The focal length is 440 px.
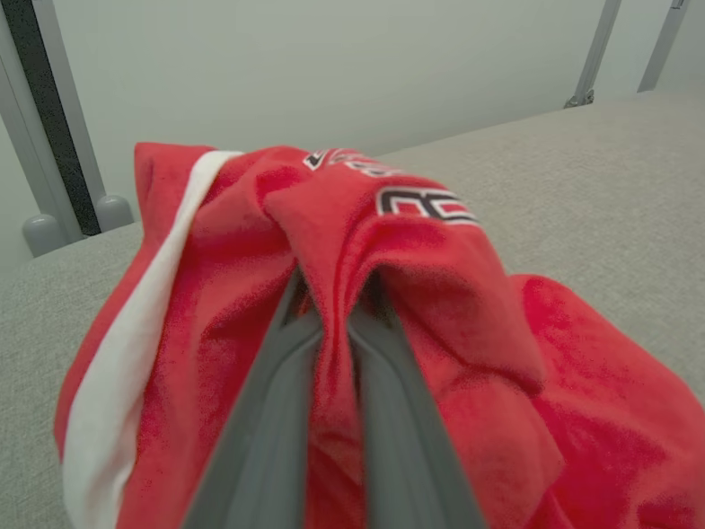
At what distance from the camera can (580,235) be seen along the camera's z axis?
0.286 meters

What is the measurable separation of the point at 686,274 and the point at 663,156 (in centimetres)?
19.6

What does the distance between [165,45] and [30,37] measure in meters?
0.130

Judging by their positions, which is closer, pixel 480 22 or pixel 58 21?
pixel 58 21

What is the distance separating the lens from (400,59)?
675 millimetres

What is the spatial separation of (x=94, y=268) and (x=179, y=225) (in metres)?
0.193

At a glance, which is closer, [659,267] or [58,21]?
[659,267]

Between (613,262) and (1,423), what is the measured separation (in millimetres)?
324

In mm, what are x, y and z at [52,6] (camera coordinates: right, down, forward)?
(-289, -248, 390)

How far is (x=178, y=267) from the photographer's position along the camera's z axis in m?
0.115

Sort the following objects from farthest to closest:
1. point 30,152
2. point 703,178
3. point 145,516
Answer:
point 30,152
point 703,178
point 145,516

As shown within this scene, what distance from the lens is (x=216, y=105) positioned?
54.6 centimetres

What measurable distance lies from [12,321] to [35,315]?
1.4cm

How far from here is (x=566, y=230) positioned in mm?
289

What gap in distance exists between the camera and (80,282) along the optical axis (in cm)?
25.5

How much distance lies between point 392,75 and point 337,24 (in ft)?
0.459

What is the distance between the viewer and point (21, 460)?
171 mm

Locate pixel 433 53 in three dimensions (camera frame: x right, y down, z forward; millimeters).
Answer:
(133, -350, 711)

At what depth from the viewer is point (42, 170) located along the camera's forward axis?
1.541ft

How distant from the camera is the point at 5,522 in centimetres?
15.4

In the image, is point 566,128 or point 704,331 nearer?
point 704,331

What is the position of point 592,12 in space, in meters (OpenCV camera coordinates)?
(0.511, -0.537, 0.903)

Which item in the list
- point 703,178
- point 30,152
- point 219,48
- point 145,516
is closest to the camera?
point 145,516
